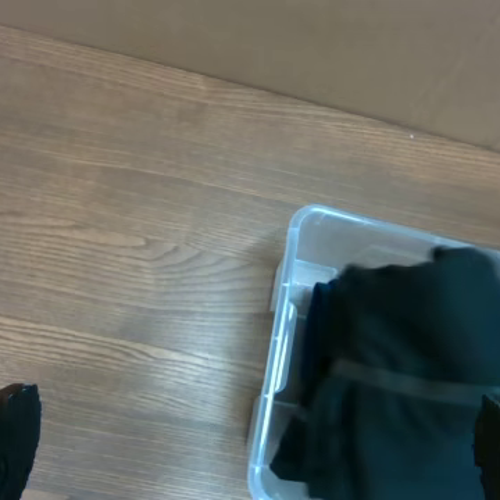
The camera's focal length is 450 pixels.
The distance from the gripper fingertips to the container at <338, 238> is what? 15.9 inches
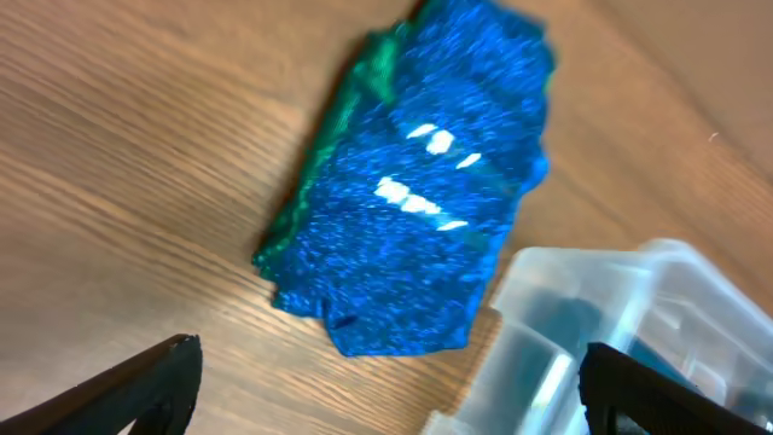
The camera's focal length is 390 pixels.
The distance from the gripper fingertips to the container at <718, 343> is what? 15.4 inches
